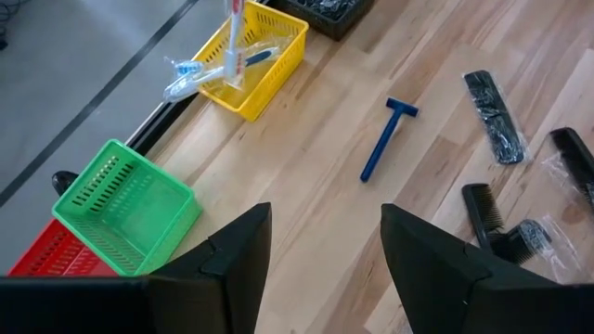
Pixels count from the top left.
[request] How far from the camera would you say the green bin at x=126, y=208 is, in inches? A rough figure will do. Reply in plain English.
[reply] Measured from the camera, the green bin at x=126, y=208 is 16 inches away.
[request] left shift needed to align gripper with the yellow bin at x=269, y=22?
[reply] Yes.
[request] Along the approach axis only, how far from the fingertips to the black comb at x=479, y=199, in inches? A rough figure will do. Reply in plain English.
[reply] The gripper's remaining advance to be level with the black comb at x=479, y=199 is 8 inches.
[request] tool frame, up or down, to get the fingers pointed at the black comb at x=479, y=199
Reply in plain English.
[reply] In the gripper's frame, the vertical direction toward the black comb at x=479, y=199 is down.
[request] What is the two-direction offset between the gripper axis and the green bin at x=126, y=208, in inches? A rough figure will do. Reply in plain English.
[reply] To line the gripper up with the green bin at x=126, y=208 in its own frame, it should move 10 inches to the left and 5 inches down.
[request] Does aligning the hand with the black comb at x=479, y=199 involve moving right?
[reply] Yes.
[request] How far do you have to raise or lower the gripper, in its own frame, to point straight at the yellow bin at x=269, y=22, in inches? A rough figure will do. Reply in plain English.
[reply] The gripper's vertical error to the yellow bin at x=269, y=22, expressed in its own frame, is 4 inches up.
